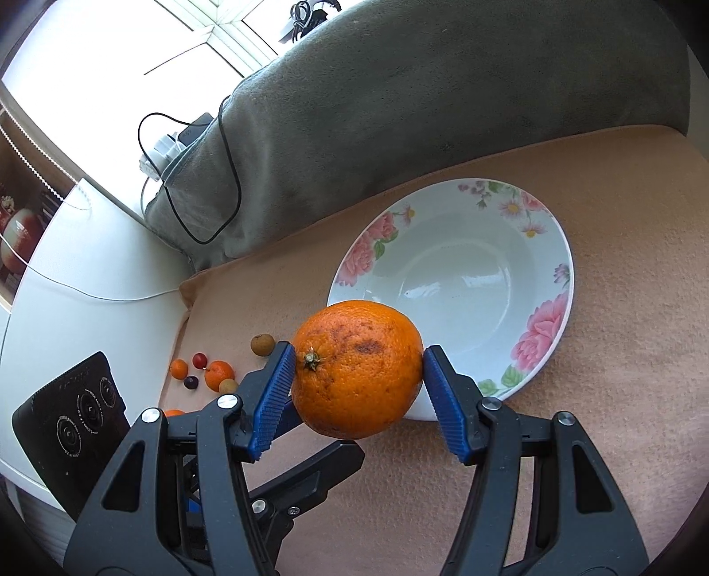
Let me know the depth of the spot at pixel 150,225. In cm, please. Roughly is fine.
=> 42 cm
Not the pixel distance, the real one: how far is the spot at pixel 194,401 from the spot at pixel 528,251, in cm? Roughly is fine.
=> 45 cm
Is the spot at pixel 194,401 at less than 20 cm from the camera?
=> no
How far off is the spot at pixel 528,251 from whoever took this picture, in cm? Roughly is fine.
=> 15 cm
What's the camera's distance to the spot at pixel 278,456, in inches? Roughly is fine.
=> 8 in
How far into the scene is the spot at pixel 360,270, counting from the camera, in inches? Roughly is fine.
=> 9 in
